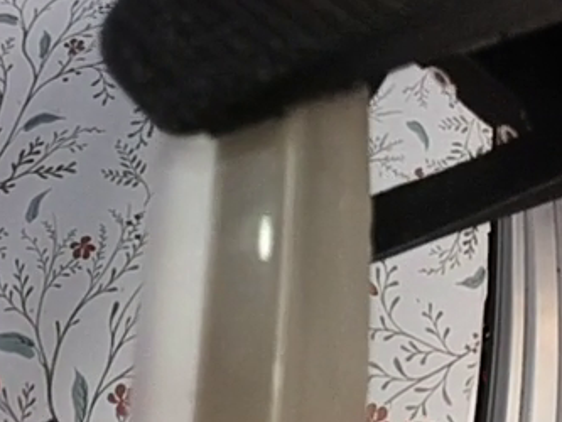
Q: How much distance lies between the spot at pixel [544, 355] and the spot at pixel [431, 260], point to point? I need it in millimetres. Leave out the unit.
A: 100
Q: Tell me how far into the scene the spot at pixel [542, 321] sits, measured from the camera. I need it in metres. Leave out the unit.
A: 0.357
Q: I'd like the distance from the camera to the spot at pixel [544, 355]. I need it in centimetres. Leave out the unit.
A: 34.3
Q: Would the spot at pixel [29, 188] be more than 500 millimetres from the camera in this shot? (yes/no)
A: no
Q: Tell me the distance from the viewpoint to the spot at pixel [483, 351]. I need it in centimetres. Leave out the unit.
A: 34.2
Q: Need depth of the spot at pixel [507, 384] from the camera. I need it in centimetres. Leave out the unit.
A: 32.7
